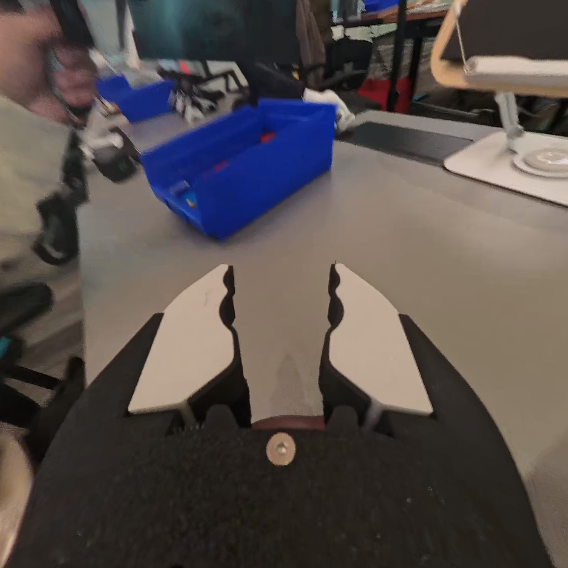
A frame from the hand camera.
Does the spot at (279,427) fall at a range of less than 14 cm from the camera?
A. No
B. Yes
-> A. No
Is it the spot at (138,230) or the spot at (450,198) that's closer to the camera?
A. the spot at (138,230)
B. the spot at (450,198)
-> B. the spot at (450,198)
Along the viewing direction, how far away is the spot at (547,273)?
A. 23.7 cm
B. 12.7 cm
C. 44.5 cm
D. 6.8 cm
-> A. 23.7 cm
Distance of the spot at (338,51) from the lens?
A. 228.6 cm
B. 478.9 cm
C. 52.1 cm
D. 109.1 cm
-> A. 228.6 cm
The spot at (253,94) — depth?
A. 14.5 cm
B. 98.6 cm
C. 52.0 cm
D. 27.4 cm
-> B. 98.6 cm
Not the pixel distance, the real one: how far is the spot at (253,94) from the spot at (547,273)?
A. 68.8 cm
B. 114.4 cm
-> B. 114.4 cm
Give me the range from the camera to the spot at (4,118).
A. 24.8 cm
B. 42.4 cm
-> A. 24.8 cm
